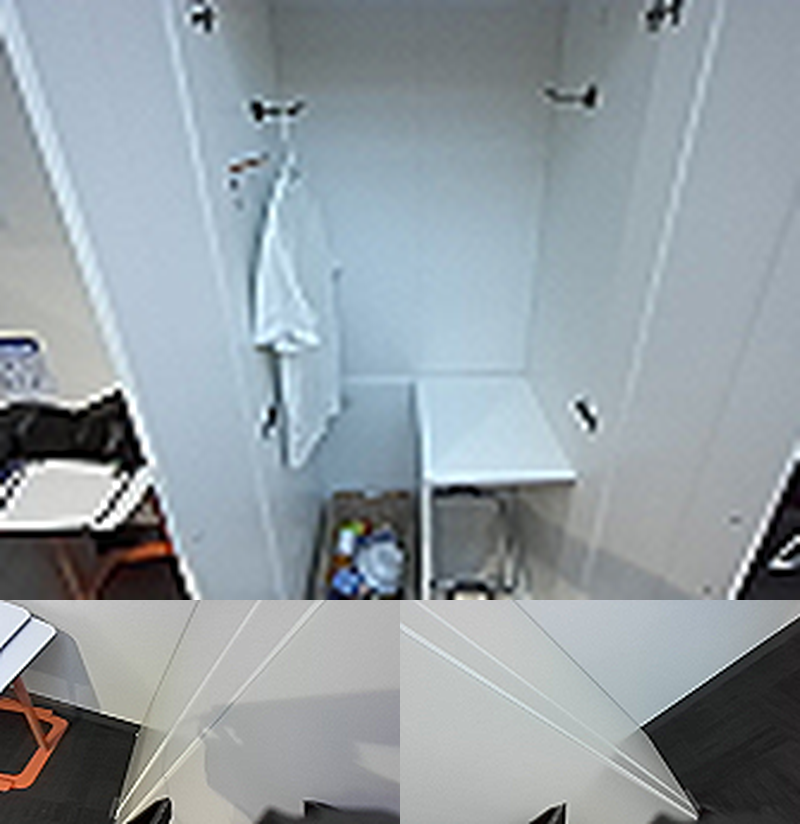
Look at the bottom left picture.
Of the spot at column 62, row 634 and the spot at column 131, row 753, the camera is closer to the spot at column 62, row 634.
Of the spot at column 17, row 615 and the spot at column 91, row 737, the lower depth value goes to the spot at column 17, row 615.
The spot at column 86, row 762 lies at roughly 1.211 meters from the camera.
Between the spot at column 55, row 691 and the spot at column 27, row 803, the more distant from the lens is the spot at column 55, row 691.
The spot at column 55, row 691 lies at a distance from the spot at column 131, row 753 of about 0.565 meters.
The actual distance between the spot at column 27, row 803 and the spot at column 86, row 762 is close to 0.312 meters.
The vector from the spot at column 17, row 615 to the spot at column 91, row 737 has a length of 0.745 meters.
